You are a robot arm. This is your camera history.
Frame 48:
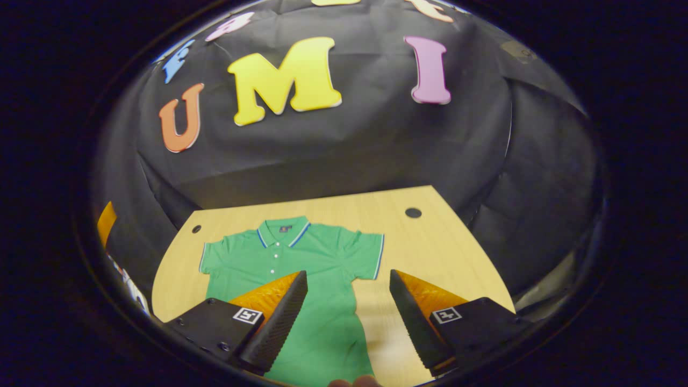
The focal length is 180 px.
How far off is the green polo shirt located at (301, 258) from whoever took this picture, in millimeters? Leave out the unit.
397
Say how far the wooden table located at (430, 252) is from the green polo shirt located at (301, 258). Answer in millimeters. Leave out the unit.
322
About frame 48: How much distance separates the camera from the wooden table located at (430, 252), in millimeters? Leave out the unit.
374
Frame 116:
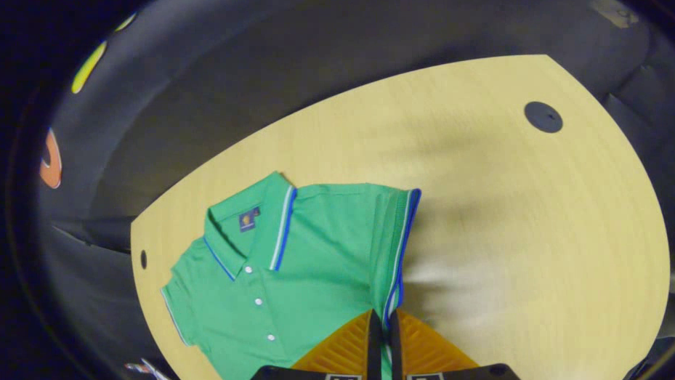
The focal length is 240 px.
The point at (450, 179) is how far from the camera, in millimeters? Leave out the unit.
213
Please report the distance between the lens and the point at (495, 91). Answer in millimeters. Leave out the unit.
225
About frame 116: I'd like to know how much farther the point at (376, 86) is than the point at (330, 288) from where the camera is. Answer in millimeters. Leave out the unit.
80
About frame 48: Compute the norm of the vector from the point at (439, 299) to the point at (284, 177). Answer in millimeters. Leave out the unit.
576
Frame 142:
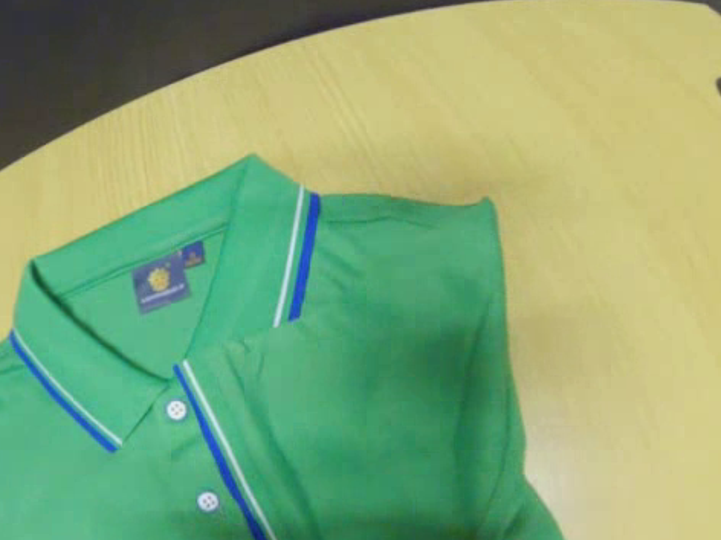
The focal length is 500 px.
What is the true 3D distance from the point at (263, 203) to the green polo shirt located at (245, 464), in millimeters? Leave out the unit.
133
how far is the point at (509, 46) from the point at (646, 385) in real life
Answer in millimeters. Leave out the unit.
231
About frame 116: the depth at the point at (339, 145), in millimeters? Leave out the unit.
278
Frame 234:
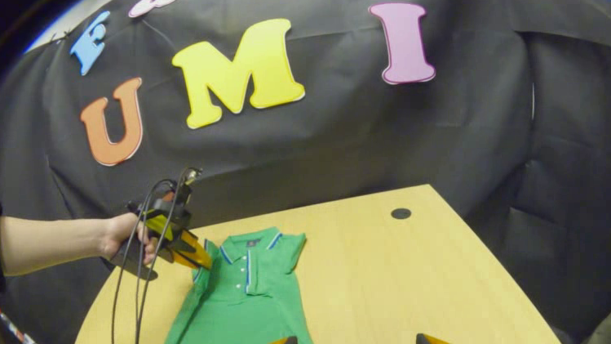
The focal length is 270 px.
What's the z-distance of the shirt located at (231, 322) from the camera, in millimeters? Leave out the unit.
403
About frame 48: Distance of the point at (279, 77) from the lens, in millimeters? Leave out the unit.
354
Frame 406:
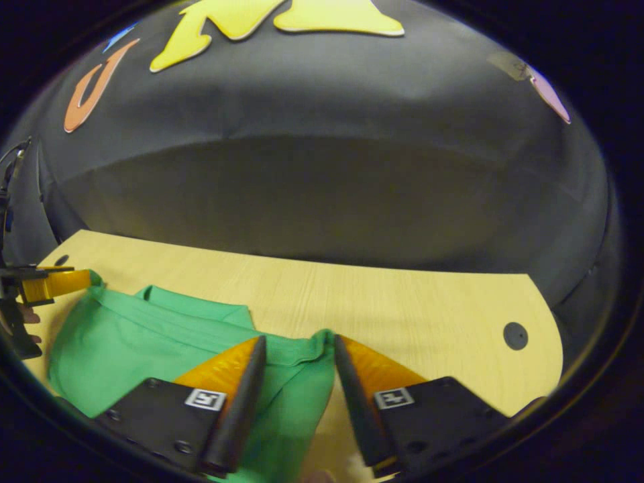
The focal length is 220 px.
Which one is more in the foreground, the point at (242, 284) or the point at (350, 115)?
point at (350, 115)
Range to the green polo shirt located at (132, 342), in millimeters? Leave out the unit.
124
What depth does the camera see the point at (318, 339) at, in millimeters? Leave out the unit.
163
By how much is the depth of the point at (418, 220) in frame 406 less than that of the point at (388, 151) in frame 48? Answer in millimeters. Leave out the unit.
285
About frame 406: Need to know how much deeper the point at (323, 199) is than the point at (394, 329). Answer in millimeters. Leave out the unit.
49
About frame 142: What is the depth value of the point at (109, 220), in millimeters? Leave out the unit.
242
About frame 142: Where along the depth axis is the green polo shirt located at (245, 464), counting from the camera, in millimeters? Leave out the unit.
176
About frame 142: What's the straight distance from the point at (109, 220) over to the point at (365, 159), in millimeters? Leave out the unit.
141
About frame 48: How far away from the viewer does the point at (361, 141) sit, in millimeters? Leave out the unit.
501
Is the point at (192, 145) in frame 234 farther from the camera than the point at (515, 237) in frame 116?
yes
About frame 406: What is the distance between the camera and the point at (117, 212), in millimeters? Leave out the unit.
265
